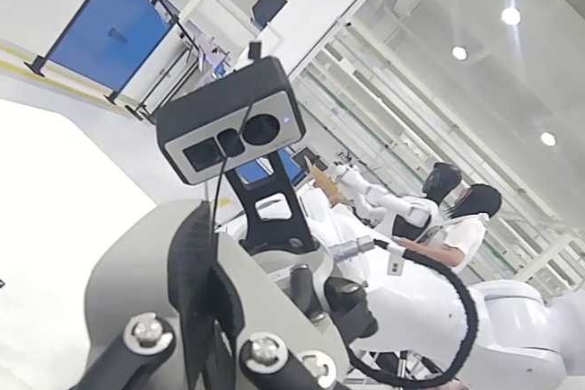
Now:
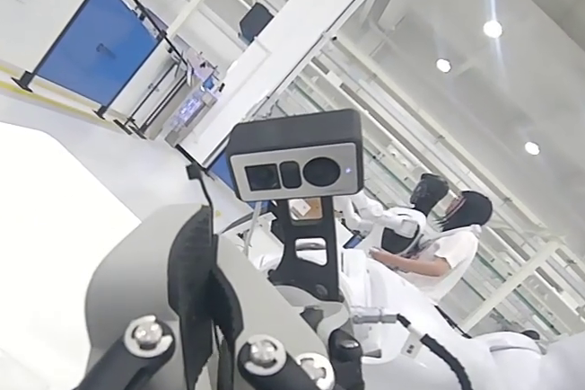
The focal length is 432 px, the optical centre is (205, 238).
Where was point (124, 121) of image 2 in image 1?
[135, 107]
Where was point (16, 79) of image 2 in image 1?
[28, 63]
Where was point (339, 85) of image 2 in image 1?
[352, 73]
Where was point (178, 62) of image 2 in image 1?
[189, 47]
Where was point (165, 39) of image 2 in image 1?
[177, 24]
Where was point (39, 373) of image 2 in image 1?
[64, 342]
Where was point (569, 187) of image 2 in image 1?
[584, 179]
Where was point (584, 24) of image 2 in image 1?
out of view
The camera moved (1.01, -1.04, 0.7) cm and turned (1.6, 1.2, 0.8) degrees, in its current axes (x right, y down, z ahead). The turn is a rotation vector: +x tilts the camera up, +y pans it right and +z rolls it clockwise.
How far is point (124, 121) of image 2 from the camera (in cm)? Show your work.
Same point in image 1: (135, 107)
Lens distortion: small
Corrected for the turn = (135, 107) rotated by (-1.6, -1.2, -0.8) degrees = (125, 121)
Disparity in x = 125 - 124 = 1 px, too small to triangulate
Estimated depth ≈ 477.3 cm
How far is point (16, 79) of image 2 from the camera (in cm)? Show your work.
Same point in image 1: (28, 63)
Lens distortion: small
Corrected for the turn = (28, 63) rotated by (-1.6, -1.2, -0.8) degrees = (17, 78)
Disparity in x = 17 - 16 = 1 px, too small to triangulate
Estimated depth ≈ 316.1 cm
